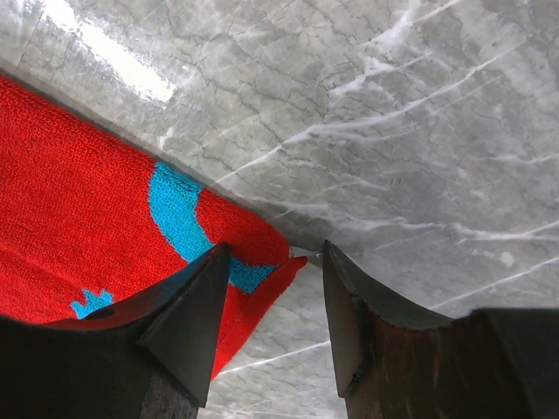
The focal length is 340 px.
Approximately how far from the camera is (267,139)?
0.419ft

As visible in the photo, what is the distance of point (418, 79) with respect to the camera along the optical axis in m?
0.117

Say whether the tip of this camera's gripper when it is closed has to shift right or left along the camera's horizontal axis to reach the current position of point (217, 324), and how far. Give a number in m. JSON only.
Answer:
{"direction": "left", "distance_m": 0.019}

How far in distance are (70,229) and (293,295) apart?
10.2cm

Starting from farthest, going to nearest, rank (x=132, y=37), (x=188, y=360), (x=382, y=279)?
(x=382, y=279) > (x=132, y=37) > (x=188, y=360)

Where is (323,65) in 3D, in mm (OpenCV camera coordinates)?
(13, -48, 115)

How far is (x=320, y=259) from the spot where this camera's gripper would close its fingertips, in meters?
0.022

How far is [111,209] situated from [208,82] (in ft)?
0.212

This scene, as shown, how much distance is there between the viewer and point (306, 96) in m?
0.120

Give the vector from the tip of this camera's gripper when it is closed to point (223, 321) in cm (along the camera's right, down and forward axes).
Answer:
(-2.4, 3.5, 1.3)

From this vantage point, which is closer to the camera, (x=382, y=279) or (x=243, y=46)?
(x=243, y=46)

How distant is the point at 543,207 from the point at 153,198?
0.521 feet

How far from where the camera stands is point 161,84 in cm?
11.9

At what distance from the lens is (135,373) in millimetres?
60

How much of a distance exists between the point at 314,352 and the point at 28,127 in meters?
0.164

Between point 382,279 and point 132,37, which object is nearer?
point 132,37

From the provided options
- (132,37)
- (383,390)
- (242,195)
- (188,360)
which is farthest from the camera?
(242,195)

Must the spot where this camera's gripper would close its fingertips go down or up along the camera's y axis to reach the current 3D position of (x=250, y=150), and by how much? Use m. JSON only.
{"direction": "up", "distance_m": 0.040}

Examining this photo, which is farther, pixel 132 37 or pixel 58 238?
pixel 58 238

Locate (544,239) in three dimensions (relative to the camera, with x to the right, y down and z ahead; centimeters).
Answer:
(11.2, 1.4, 14.8)

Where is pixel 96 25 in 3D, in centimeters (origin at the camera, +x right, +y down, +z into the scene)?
(-6.2, -5.9, 11.0)

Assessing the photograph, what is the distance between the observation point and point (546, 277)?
6.21 inches

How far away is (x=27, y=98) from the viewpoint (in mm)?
118

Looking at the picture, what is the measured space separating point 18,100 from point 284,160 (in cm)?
9.5

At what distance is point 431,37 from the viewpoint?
11.1 centimetres

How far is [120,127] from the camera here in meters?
0.126

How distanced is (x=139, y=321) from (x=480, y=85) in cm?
12.6
